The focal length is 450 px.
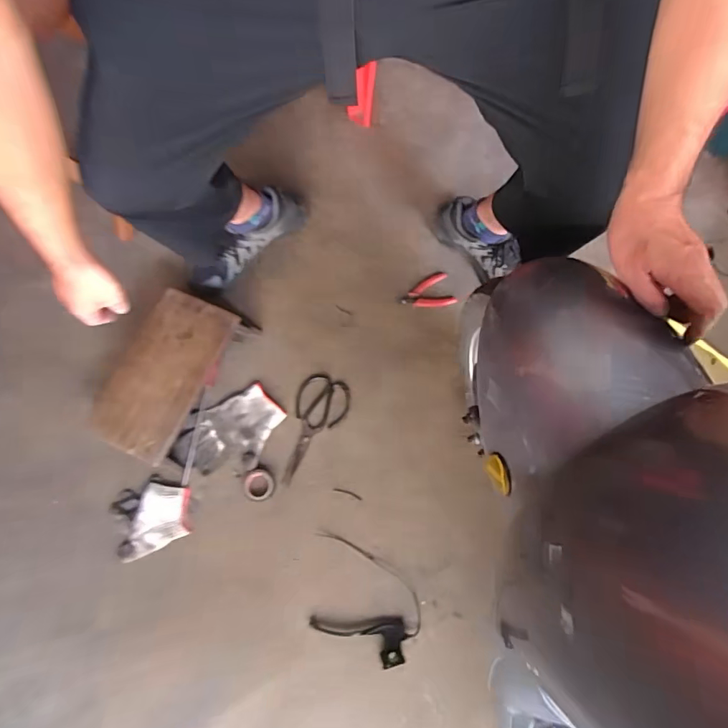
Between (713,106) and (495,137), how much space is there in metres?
0.76

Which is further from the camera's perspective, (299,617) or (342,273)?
(342,273)

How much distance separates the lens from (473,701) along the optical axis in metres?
0.78

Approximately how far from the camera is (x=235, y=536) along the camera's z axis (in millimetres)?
863

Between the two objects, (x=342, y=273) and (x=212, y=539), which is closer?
(x=212, y=539)

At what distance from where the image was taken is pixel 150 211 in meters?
0.52

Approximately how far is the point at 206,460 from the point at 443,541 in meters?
0.48

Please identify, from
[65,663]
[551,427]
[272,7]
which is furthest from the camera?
[65,663]

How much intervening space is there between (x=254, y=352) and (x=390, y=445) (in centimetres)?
33.8

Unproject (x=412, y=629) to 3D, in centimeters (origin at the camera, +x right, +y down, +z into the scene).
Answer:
(8.7, 47.8, 81.3)

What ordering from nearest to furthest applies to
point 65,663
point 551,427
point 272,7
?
point 551,427 < point 272,7 < point 65,663

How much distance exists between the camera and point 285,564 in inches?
33.46

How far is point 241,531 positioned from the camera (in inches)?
34.05

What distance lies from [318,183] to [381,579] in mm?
869

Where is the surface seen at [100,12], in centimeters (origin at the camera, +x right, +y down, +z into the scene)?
(-24.8, -33.1, 42.6)

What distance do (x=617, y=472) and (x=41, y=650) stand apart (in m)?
1.00

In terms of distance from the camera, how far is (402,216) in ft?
3.36

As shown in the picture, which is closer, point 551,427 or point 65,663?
point 551,427

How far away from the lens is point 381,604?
2.738 ft

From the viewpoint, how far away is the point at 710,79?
329mm

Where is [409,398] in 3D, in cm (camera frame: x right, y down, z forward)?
(9.3, 7.0, 91.5)

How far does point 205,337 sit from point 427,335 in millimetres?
438

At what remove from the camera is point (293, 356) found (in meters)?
0.93
